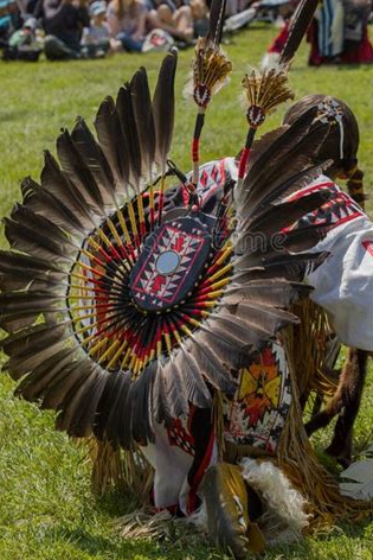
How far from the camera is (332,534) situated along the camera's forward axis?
3192 mm

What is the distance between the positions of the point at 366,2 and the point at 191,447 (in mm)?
9491

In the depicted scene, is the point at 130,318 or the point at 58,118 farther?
the point at 58,118

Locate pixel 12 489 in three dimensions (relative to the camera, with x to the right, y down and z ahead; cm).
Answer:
(-51, 62, 356)

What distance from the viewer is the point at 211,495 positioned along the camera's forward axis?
117 inches

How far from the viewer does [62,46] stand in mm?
13224

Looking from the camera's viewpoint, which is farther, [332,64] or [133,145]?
[332,64]

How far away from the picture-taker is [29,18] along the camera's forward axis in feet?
45.9

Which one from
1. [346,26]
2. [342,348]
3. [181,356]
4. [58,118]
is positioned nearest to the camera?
[181,356]

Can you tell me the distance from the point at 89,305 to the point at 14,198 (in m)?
3.93

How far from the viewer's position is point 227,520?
9.71 feet

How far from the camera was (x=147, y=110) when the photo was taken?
10.7 ft

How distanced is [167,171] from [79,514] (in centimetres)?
99

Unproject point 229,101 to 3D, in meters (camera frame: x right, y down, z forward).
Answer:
(0.36, -1.50, 10.04)

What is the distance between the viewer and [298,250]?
2.89 meters

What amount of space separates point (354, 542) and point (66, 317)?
96cm

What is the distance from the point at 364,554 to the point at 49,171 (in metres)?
1.33

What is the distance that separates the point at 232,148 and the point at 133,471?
16.2ft

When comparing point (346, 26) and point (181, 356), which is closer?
point (181, 356)

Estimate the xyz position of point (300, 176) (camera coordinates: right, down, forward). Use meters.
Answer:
(0.28, -0.26, 2.96)

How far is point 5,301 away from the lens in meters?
3.29

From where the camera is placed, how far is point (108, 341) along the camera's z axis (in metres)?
3.14

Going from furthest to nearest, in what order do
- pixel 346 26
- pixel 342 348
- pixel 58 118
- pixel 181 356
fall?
pixel 346 26 > pixel 58 118 > pixel 342 348 > pixel 181 356
